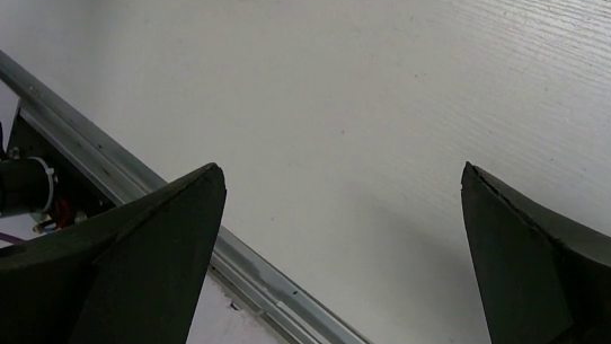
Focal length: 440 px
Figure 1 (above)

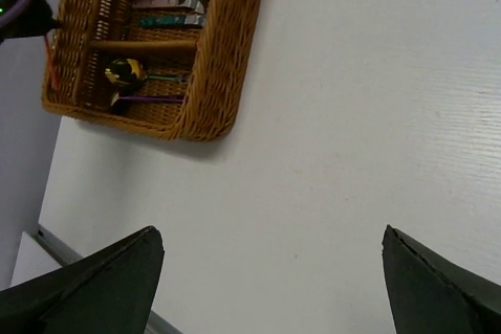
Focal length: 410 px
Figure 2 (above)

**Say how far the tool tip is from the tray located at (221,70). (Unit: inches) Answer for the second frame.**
about 12.4 inches

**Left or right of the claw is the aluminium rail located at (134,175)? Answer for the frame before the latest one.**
left

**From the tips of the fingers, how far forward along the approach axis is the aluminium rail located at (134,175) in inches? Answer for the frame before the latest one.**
about 6.5 inches

